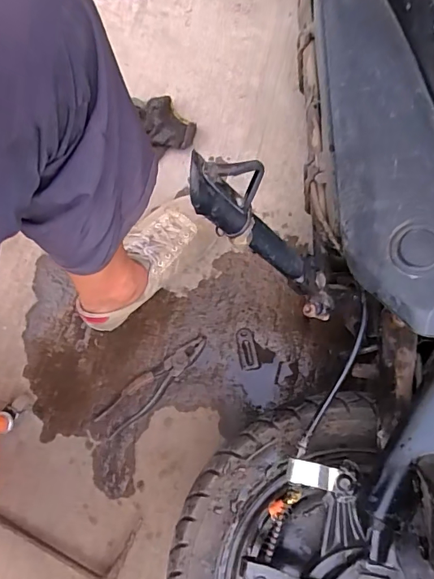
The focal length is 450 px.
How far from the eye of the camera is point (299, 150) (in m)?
0.766

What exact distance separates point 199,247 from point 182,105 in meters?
0.269

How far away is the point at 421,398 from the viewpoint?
14.37 inches

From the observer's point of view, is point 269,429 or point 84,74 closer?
point 84,74

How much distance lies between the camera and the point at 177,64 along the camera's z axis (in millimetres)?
819

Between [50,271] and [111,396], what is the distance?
0.735 feet

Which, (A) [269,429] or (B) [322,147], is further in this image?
(B) [322,147]

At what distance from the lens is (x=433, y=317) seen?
1.262 feet

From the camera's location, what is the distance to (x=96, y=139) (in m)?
0.313

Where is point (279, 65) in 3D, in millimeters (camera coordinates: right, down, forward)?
(112, -402, 809)

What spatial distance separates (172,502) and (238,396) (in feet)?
0.574

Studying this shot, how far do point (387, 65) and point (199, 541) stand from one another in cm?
50.6

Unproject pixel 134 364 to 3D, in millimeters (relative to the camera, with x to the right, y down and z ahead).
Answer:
(-126, 115, 688)

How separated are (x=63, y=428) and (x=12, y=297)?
0.221 metres

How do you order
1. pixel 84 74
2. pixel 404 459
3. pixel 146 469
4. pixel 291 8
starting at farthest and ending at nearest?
pixel 291 8 → pixel 146 469 → pixel 404 459 → pixel 84 74

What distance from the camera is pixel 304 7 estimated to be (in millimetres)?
629

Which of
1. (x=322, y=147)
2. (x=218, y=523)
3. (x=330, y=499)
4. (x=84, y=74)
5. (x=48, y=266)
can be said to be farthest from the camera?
(x=48, y=266)

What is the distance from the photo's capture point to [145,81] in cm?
82.2

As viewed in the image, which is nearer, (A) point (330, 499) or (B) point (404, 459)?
(B) point (404, 459)

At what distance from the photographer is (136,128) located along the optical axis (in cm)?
45.6

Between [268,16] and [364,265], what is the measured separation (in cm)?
64.3

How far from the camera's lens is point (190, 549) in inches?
17.54

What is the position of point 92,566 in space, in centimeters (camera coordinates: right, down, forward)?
(-17.0, 37.8, 61.8)
